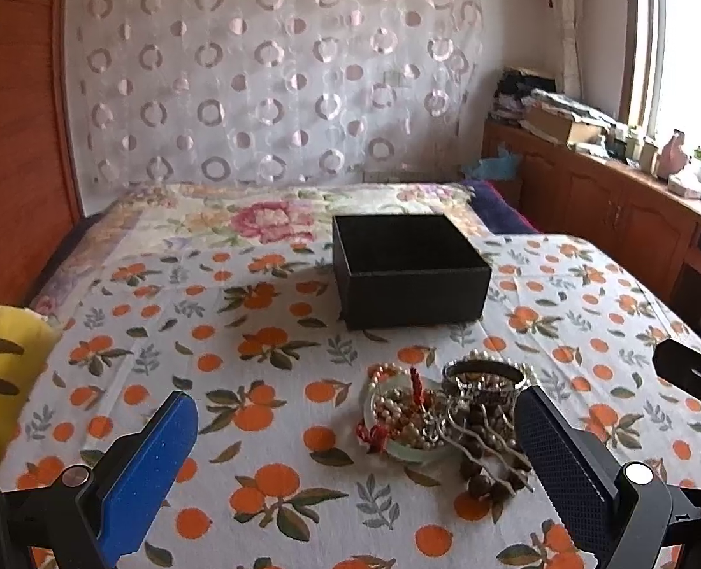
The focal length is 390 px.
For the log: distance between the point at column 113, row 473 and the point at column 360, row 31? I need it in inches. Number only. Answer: 86.9
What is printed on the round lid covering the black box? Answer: The black box has no lid on it; its top is open.
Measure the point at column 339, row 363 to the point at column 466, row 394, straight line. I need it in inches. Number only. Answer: 4.1
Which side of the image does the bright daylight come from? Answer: It comes from the right, where the window is.
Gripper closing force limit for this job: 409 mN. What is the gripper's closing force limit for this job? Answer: 409 mN
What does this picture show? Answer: Two gripper fingers reach over a fruit-patterned cloth holding a pile of jewelry and an open black box, with a patterned curtain and wooden cabinets behind.
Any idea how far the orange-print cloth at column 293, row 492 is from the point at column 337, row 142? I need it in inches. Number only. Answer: 82.9
